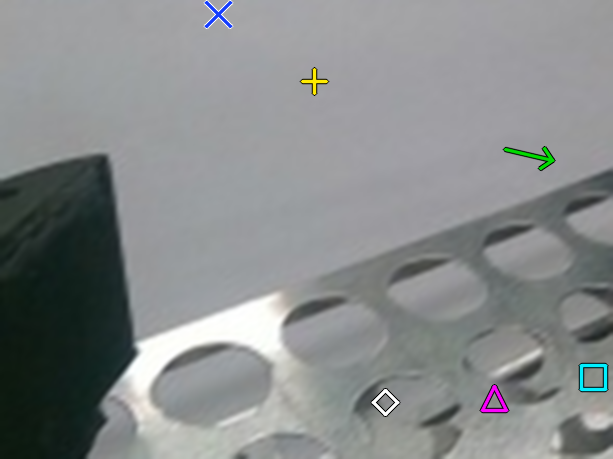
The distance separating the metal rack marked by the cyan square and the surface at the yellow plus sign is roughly 9.7 inches.
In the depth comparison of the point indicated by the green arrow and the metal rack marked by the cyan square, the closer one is the metal rack marked by the cyan square.
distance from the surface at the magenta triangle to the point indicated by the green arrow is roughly 8.0 inches
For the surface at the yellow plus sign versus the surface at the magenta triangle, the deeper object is the surface at the yellow plus sign.
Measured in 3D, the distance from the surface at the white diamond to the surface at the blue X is 12.1 inches.
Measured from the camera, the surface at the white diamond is 6.2 inches away.
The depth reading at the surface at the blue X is 16.9 inches.
